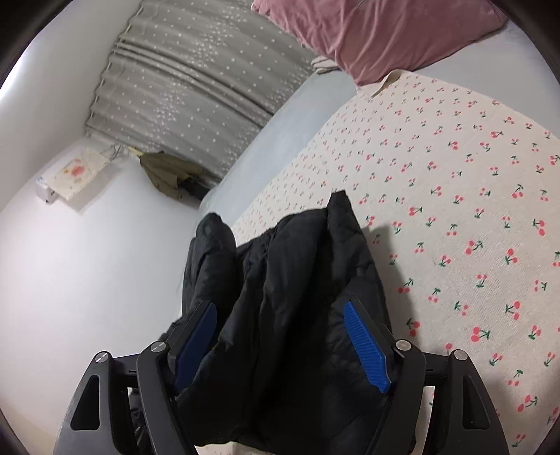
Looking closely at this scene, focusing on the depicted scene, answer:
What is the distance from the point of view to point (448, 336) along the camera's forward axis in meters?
0.111

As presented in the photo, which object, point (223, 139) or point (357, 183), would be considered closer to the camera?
point (357, 183)

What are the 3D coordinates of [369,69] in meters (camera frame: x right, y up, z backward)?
(0.192, 0.382, -0.321)

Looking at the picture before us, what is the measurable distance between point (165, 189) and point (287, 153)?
1.927 meters

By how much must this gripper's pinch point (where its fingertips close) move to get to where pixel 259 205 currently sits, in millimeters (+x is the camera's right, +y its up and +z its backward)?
(-57, 141, -440)

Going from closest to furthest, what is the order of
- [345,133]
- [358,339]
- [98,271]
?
[358,339], [345,133], [98,271]

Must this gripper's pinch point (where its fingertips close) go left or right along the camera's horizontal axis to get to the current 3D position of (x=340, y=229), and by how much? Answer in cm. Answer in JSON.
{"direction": "right", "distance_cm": 5.2}

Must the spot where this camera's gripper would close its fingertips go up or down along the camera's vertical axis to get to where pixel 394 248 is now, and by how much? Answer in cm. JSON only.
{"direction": "up", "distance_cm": 3.3}

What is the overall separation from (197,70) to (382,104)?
85.30 inches

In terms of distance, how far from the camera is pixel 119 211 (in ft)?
5.724

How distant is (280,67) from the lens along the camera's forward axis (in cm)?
159.1

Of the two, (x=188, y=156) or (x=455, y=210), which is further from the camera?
(x=188, y=156)

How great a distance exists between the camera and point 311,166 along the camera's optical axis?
1.420ft

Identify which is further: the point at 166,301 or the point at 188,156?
the point at 188,156

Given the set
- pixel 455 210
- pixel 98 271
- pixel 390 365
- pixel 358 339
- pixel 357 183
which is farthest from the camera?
pixel 98 271

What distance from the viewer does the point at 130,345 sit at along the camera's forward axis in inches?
48.70

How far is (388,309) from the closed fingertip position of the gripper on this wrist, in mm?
103

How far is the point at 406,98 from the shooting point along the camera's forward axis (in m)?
0.255

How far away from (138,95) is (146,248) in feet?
5.689

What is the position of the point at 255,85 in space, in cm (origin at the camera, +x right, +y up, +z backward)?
(-25.4, 160.5, -171.7)

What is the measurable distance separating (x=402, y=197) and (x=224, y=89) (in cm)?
223.2

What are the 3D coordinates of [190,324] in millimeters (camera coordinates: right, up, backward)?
(-41, -36, -87)

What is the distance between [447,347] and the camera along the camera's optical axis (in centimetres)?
10.7

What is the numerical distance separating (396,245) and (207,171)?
98.96 inches

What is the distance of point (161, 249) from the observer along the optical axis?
1859 mm

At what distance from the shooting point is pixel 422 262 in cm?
15.9

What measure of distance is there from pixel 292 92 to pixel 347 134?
1.959m
